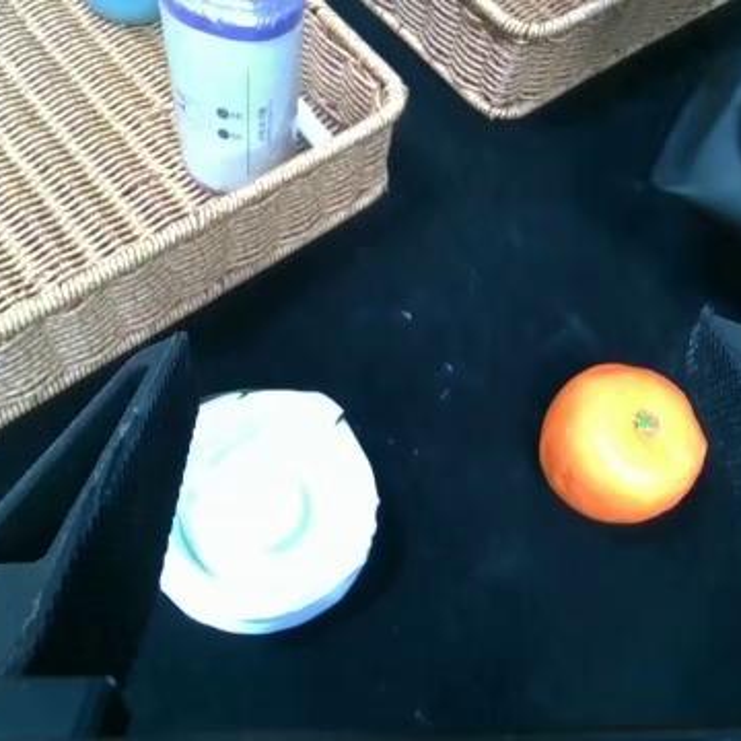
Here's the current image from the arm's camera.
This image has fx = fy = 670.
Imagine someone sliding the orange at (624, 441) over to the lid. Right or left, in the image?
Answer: Left.
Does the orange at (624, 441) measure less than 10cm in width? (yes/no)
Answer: Yes.
